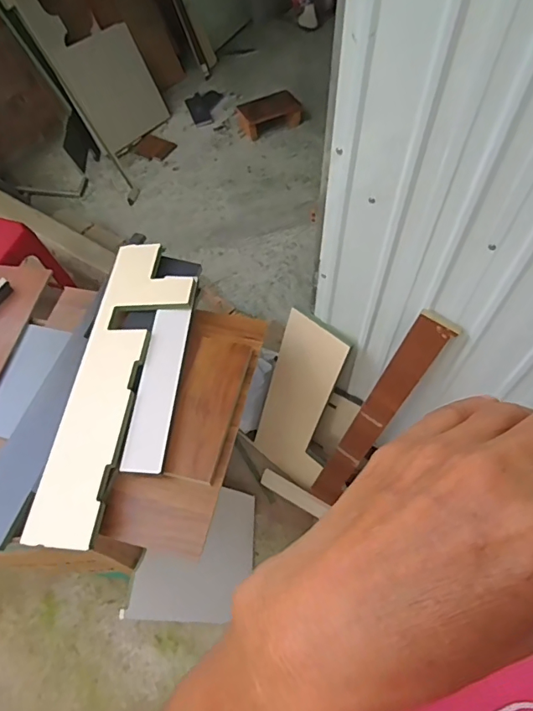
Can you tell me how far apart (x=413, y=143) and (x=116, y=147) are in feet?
7.806

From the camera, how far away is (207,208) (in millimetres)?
2336

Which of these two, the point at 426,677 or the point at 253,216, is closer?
the point at 426,677

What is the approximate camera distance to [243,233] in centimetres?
218.8

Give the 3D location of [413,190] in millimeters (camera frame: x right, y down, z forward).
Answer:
(205, -229, 661)

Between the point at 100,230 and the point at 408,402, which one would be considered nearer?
the point at 408,402

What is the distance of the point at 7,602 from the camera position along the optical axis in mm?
1227

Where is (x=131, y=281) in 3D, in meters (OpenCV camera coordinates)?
(-0.274, -0.151, 0.967)

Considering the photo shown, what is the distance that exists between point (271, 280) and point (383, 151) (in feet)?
4.639

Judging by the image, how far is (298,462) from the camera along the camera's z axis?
1.321 m

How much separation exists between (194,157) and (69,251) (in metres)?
1.020

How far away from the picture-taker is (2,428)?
2.859 feet

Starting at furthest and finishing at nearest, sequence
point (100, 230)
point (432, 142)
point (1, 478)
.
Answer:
point (100, 230) → point (1, 478) → point (432, 142)

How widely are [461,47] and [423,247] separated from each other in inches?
11.27

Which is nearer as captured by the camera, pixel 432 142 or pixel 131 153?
pixel 432 142

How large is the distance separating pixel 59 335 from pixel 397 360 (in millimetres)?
672

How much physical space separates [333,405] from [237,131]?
2017 millimetres

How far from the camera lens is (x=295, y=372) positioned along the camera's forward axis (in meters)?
1.182

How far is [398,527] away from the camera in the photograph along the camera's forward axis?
135mm

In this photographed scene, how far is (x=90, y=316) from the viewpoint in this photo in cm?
96.5

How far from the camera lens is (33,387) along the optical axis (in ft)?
2.941

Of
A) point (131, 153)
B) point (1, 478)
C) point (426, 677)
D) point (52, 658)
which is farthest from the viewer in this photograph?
point (131, 153)

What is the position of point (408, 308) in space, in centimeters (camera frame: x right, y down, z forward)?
(25.5, -8.5, 85.2)
